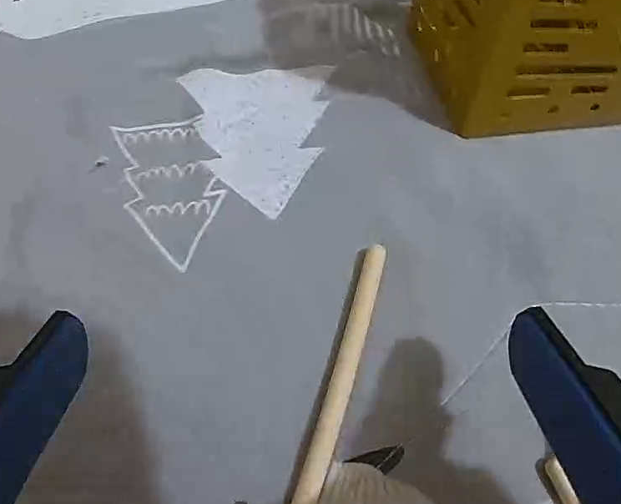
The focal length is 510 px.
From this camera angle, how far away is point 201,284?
15.0 cm

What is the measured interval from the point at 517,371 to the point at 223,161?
0.12 meters

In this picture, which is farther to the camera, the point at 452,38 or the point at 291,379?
the point at 452,38

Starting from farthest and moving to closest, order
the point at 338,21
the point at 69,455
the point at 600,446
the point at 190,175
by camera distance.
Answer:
1. the point at 338,21
2. the point at 190,175
3. the point at 69,455
4. the point at 600,446

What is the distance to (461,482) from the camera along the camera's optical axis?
4.85 inches

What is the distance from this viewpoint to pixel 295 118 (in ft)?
0.61

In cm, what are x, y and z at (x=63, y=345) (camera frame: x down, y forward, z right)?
(2.1, 9.9, -5.1)

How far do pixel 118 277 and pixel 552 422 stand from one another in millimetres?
124

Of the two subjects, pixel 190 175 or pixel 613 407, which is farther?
pixel 190 175

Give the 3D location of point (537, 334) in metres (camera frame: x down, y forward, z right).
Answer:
(0.019, 0.101, 0.048)

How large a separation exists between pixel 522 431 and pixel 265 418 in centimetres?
7.0

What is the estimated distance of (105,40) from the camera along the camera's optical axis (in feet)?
0.68

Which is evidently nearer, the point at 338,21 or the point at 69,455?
the point at 69,455

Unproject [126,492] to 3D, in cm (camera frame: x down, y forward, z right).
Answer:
(6.4, 11.8, -4.6)

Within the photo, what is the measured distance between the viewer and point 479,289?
15.2 centimetres

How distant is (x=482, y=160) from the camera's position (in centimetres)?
18.0

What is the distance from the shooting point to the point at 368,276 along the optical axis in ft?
0.50

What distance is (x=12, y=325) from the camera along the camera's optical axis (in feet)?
0.45

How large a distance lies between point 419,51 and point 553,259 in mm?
110

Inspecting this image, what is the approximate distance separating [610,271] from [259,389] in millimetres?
120

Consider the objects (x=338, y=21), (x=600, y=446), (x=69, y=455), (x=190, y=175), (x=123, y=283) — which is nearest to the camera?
(x=600, y=446)

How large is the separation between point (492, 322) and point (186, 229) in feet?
0.32

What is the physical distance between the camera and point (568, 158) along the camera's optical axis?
18.2 centimetres
